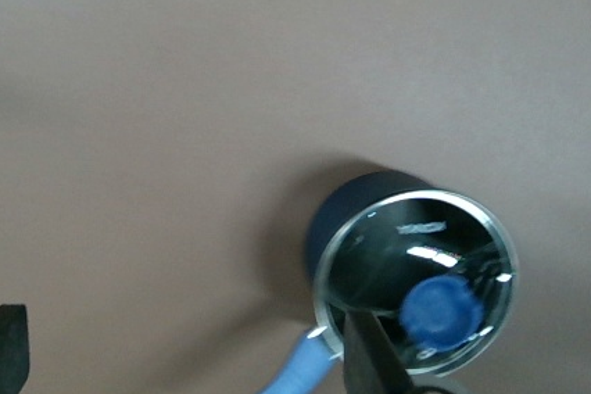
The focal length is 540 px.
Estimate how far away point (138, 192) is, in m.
0.510
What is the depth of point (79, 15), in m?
0.481
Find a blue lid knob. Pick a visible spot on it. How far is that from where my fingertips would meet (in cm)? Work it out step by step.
Where the fingertips would meet: at (187, 339), depth ≈ 16.4 cm
Blue lid knob: at (443, 311), depth ≈ 40.7 cm
Ahead = object depth - fingertip depth = 40.7 - 16.4 = 24.3 cm
Right of the fingertips ≈ 18.0 cm
Down from the fingertips ≈ 7.1 cm
Total distance = √(ahead² + right² + down²) = √(24.3² + 18.0² + 7.1²) = 31.1 cm
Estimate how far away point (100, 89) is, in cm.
49.2
